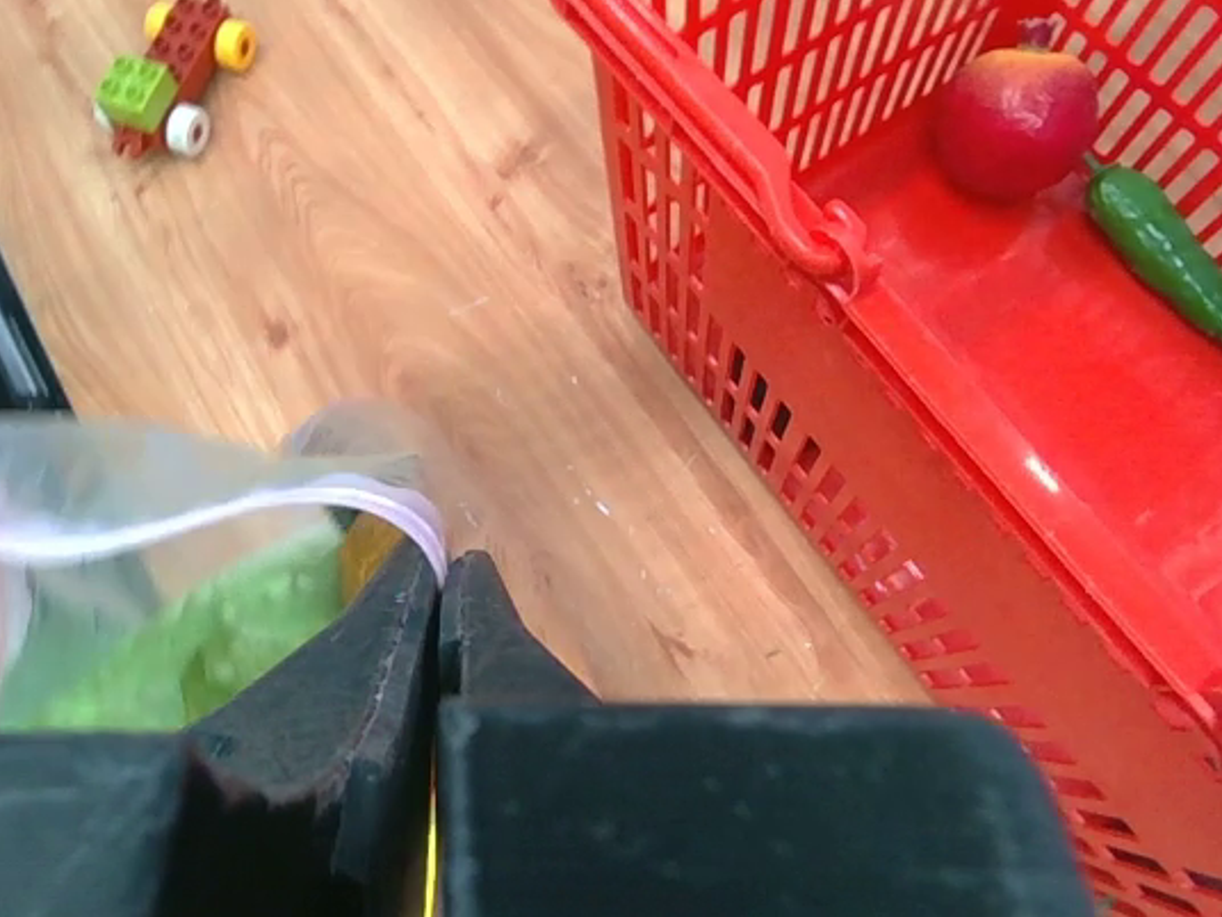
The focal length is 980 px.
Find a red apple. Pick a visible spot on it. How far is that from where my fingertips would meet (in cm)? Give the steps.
Where the fingertips would meet: pixel (443, 565), depth ≈ 14.9 cm
Red apple: pixel (1020, 96), depth ≈ 46.5 cm
Forward = object depth - fingertip depth = 46.5 - 14.9 = 31.6 cm
Right of the fingertips ≈ 26.4 cm
Down from the fingertips ≈ -18.5 cm
Total distance = sqrt(forward^2 + right^2 + down^2) = sqrt(31.6^2 + 26.4^2 + (-18.5)^2) = 45.1 cm
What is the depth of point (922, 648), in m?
0.41
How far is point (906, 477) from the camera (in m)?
0.32
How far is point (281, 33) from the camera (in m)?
0.60
